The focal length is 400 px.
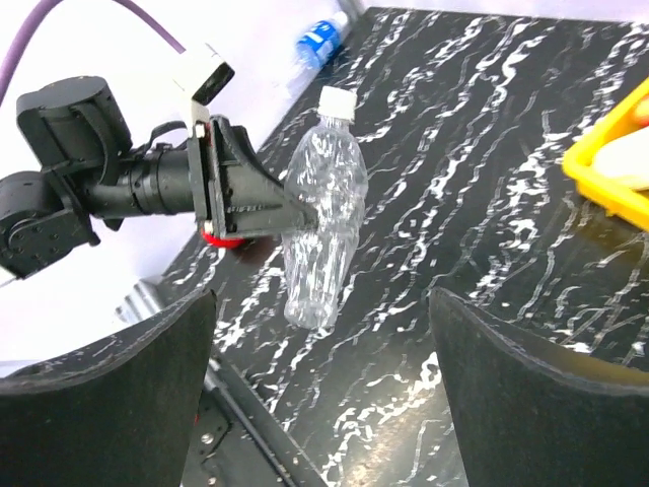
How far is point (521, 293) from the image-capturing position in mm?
444

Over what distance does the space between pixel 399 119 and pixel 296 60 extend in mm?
305

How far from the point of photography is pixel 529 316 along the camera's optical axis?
0.430 metres

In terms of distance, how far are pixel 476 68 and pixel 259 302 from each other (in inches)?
19.69

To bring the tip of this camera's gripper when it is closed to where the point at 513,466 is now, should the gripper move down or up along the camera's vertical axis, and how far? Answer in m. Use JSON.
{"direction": "down", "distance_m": 0.028}

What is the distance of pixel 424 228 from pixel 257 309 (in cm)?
28.6

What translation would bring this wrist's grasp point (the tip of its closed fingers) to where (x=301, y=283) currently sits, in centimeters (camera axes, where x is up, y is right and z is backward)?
(-1.0, -2.0, -17.4)

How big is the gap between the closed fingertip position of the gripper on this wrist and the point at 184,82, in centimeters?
26.5

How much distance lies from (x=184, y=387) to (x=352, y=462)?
0.406 meters

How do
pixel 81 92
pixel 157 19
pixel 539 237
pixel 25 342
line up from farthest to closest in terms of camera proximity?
1. pixel 25 342
2. pixel 157 19
3. pixel 539 237
4. pixel 81 92

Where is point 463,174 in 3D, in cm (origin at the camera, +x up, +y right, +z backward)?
(10.2, 18.6, -54.6)

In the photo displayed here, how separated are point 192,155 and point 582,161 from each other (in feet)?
1.280

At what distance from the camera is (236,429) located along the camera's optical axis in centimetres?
54.9

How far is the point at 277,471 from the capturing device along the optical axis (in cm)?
50.0

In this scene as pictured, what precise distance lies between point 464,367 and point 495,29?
681 millimetres

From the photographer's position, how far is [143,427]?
9.0 centimetres

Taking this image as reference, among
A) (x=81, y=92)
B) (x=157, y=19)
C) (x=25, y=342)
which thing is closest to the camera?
(x=81, y=92)

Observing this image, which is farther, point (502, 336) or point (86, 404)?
point (502, 336)

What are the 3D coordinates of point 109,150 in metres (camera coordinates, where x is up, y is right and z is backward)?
(0.077, -0.173, -0.311)

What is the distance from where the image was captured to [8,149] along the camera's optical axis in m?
0.587

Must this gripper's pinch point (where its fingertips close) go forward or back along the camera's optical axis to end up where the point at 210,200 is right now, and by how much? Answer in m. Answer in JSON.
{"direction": "forward", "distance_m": 0.178}

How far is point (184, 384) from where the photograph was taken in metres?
0.115

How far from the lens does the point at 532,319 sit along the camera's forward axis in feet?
1.401

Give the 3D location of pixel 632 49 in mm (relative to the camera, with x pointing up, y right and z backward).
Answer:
(254, 388, -502)

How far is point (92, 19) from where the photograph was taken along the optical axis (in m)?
0.582

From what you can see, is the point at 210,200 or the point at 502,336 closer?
the point at 502,336
